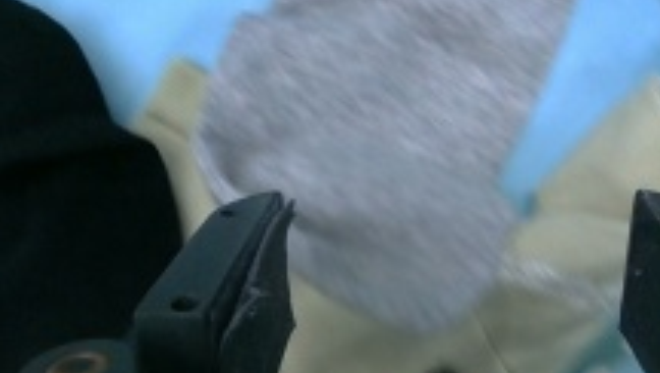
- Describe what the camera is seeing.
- A gripper's two dark jaws sit over a loose pile of fabric items, with grey, black and pale yellow pieces on a light blue background.
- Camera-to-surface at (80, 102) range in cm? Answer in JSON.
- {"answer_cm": 17.3}
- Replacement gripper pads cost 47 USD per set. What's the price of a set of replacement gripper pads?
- A set costs 47 USD.
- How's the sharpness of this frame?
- It's soft and blurry, with visible motion smear.
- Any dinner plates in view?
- No, none visible.
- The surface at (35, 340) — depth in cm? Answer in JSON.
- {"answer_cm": 16.6}
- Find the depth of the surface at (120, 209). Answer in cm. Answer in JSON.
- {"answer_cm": 16.4}
